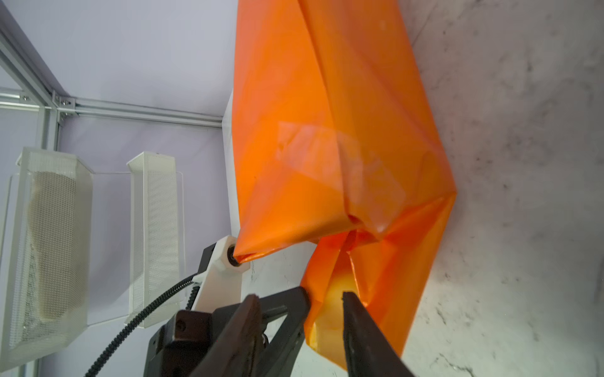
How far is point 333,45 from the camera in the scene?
88mm

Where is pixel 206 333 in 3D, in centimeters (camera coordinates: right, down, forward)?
(-6.6, 10.0, 15.1)

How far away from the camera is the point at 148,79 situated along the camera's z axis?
1.656 ft

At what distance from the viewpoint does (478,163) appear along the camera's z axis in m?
0.104

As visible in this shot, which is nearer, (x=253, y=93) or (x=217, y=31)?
(x=253, y=93)

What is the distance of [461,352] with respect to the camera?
0.370 feet

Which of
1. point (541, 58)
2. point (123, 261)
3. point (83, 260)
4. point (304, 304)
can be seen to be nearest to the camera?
point (541, 58)

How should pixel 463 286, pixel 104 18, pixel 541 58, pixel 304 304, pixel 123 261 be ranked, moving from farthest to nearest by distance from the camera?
pixel 123 261, pixel 104 18, pixel 304 304, pixel 463 286, pixel 541 58

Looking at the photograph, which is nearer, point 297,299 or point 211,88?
point 297,299

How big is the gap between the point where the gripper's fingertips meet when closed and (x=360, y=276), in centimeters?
4.1

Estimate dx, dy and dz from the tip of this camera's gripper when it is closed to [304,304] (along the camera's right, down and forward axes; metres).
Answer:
(0.003, 0.020, 0.037)

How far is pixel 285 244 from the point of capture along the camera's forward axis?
0.340 ft

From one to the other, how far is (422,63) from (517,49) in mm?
42

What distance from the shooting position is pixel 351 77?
8.7cm

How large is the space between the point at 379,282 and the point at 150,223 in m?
0.465

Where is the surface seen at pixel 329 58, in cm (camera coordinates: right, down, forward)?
(1.3, -4.8, 8.6)

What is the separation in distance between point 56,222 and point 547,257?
614 mm

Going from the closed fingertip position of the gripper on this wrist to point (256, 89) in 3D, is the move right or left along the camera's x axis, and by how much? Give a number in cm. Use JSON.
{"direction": "left", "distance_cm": 2.8}

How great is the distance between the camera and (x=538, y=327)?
88 mm

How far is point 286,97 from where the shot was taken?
0.353 ft

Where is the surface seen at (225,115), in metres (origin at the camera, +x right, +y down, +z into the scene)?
(-0.216, -0.190, 0.633)

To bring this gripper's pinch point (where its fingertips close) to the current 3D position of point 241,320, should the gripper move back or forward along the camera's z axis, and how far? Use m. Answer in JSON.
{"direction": "back", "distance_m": 0.019}

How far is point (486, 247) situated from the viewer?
0.102 m

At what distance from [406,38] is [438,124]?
0.051 meters

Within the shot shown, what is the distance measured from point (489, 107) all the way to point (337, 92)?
0.076 metres

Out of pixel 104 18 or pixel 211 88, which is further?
pixel 211 88

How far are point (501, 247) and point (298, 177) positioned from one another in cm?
9.9
